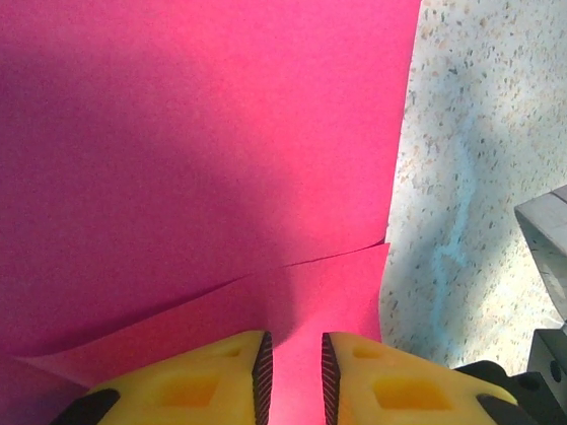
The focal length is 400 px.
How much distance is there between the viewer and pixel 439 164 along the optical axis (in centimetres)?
13.1

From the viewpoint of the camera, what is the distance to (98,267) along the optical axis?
0.216 ft

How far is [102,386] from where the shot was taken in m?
0.07

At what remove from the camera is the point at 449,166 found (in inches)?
5.38

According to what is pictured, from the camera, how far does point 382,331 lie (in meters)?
0.13

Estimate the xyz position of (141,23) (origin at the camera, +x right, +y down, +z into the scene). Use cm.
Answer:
(-2.2, -2.9, 6.0)

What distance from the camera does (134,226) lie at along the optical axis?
0.07 meters

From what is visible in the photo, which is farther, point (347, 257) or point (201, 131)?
point (347, 257)

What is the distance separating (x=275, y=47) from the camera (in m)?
0.08

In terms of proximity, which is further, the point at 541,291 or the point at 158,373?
the point at 541,291

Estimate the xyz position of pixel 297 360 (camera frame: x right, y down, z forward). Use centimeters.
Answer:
(0.4, 3.9, 10.4)

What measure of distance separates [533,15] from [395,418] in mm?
167

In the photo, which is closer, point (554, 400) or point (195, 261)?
point (195, 261)

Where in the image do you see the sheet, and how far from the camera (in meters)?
(191, 114), 0.069 meters

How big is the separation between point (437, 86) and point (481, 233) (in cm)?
7.9

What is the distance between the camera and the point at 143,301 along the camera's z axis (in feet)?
0.24

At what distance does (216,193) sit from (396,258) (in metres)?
0.07

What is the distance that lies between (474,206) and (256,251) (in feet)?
0.36
